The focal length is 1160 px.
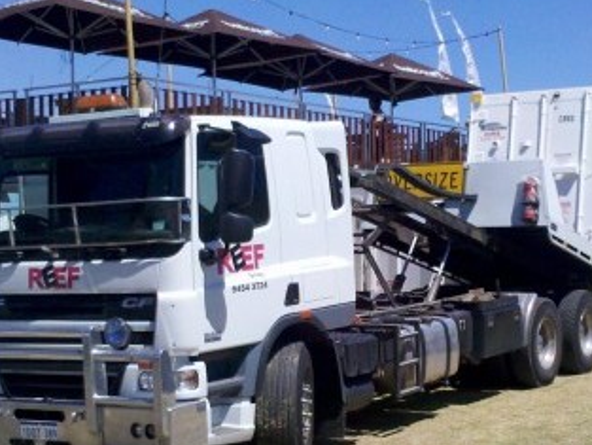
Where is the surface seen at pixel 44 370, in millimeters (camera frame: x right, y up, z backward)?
(-1863, -1097, -8692)

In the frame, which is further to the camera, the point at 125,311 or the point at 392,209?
the point at 392,209

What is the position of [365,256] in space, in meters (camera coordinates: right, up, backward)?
(0.77, -0.38, -12.80)

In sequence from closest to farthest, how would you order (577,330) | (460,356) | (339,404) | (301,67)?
(339,404)
(460,356)
(577,330)
(301,67)

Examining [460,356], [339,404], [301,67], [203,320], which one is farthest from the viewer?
[301,67]

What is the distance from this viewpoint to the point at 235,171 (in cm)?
848

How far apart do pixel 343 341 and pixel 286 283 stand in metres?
0.90

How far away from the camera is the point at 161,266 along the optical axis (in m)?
8.30

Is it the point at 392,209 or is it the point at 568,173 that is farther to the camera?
the point at 568,173

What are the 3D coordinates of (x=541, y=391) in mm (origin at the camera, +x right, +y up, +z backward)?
(2927, -2003, -13643)

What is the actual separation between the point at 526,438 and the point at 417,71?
20.0 m

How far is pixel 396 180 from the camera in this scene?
13.6m

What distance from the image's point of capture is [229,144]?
8790 millimetres

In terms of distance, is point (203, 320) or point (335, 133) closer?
point (203, 320)

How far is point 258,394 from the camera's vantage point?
9.02 meters

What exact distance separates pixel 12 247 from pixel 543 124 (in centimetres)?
900

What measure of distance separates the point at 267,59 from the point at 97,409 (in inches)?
685

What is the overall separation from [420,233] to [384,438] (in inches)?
125

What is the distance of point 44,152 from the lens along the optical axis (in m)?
8.96

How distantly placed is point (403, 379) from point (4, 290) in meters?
3.92

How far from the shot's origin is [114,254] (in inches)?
336

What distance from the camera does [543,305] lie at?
14104mm

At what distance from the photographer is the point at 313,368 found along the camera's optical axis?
9.87 m
